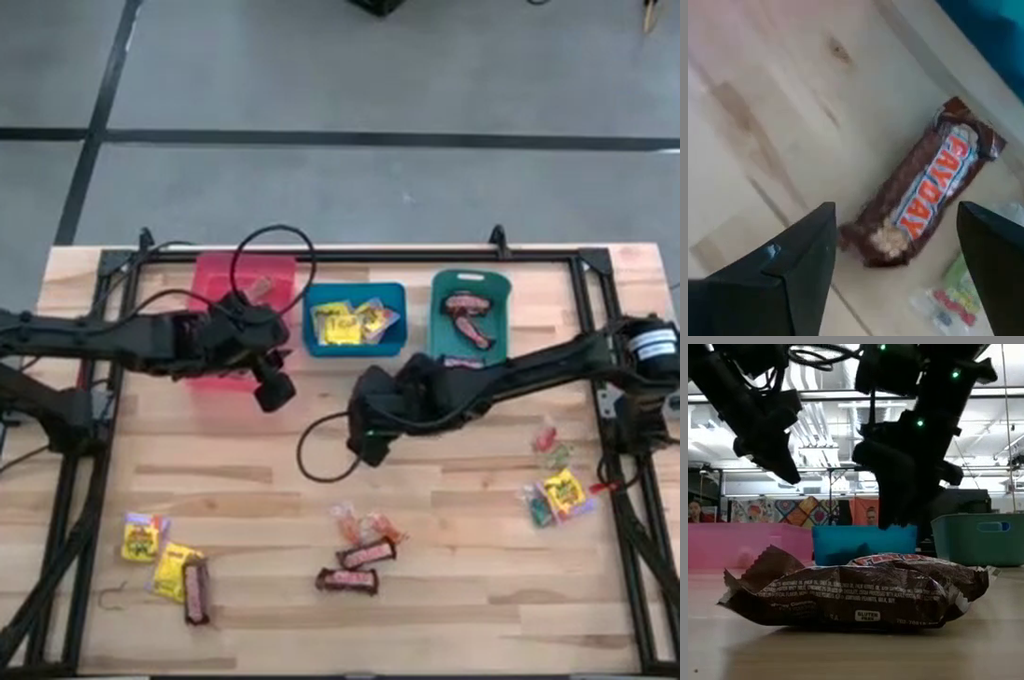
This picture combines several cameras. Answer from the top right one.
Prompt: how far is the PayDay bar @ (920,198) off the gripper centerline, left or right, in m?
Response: right by 0.011 m

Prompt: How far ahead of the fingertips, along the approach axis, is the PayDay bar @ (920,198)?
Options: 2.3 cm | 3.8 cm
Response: 3.8 cm

